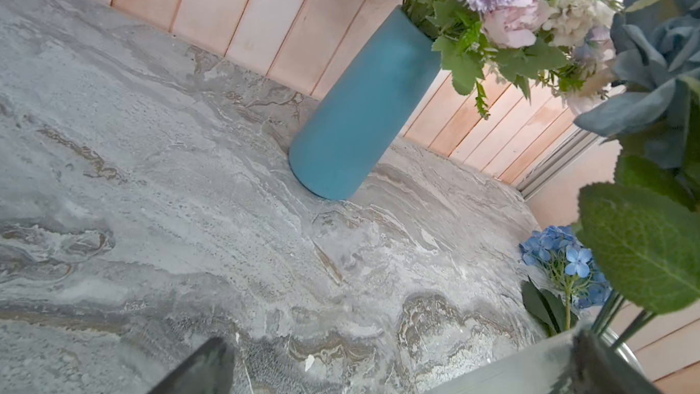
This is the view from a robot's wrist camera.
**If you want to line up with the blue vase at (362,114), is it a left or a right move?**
left

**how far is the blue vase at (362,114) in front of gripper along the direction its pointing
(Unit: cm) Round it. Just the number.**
28

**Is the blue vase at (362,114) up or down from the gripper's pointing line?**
down

